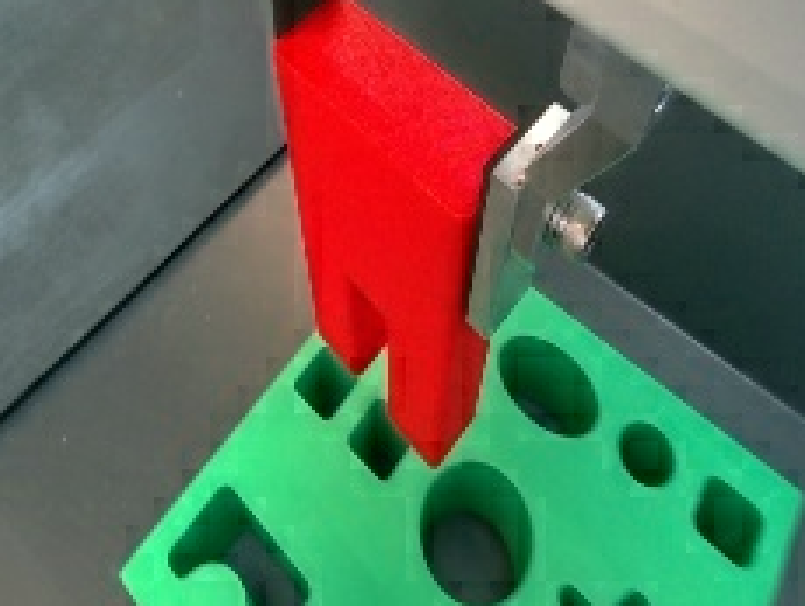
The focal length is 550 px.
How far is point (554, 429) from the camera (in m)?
0.326
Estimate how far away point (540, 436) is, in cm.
27.5
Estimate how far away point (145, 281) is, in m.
0.391
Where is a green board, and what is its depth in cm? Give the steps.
Pixel: (614, 516)
Edges: (162, 520), (796, 520)
Size in pixels = 796 - 162 = 634 px
True size ~ 29.8 cm
Distance = focal length * true size / size in pixels = 550 * 29.8 / 634 = 25.9 cm
